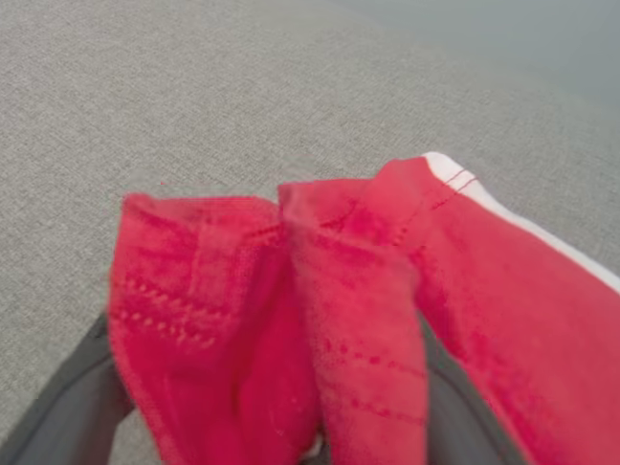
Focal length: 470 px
depth from camera for the surface at (123, 51)
Tell me briefly. -> Roughly 25.6 cm from the viewpoint.
Relative to the camera, is the surface at (514, 178) nearer than the surface at (533, 119)? (Y/N) -> Y
Can you tell how much farther the camera is from the surface at (133, 437) than from the surface at (431, 387)? Tell me briefly. -> Approximately 4.7 cm.
What depth does the camera see the surface at (109, 37) at? Tell me briefly. -> Looks like 26.7 cm.
